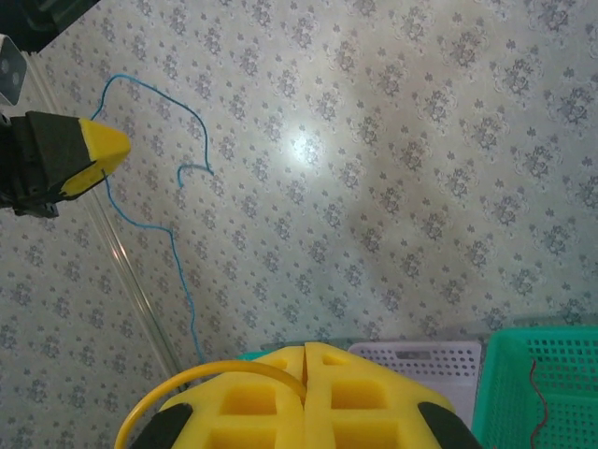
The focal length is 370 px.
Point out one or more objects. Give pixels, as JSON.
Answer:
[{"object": "thin yellow cable", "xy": [206, 368]}]

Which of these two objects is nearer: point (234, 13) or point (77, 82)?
point (234, 13)

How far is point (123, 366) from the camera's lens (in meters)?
0.919

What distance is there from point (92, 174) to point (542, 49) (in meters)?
0.587

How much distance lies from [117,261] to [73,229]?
0.133 m

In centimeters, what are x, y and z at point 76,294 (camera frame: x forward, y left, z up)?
(85.9, 53.2, -16.4)

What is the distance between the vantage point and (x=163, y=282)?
0.960m

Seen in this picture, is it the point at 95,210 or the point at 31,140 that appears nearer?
the point at 31,140

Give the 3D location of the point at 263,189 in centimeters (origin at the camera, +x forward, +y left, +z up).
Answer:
(75.3, 7.5, 7.3)

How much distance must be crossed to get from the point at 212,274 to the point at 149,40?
20.77 inches

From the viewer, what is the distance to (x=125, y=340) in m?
0.939

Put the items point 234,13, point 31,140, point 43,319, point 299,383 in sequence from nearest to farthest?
point 299,383
point 31,140
point 234,13
point 43,319

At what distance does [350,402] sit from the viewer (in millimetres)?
73

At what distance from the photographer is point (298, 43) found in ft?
2.082

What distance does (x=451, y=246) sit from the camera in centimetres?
64.0

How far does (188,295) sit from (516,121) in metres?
0.802

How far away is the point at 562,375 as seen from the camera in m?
0.560

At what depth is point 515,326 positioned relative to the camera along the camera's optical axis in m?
0.641
